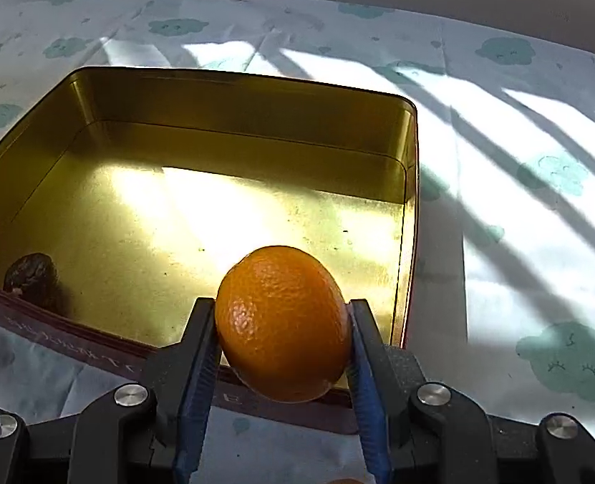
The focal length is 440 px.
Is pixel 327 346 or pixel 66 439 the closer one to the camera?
pixel 66 439

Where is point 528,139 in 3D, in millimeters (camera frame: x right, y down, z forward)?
(177, -74, 297)

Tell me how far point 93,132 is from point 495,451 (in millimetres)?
321

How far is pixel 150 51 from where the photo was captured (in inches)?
14.93

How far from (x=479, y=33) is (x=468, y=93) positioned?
123mm

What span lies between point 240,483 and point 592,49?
2.174 feet

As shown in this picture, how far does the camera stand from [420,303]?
0.214m

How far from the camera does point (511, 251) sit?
233 mm

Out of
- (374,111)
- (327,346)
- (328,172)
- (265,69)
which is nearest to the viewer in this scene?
(327,346)

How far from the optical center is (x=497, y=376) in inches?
7.39

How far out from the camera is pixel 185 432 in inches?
2.76

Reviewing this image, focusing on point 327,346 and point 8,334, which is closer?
point 327,346

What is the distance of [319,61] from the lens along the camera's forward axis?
36.0 centimetres

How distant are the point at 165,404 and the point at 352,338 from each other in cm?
4.8

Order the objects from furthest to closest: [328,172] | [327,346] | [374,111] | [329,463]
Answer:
[328,172], [374,111], [329,463], [327,346]

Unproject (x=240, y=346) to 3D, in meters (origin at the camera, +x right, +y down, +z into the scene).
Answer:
(-0.013, 0.024, 0.099)

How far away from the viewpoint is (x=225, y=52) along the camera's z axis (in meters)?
0.370

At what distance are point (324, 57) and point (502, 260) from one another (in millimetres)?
239

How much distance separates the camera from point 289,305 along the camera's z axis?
0.326 ft

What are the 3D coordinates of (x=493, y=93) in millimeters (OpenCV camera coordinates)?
(170, -123, 336)

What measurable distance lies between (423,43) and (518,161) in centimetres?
17.6

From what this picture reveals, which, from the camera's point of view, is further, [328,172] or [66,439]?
[328,172]

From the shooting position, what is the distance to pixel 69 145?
0.287 m
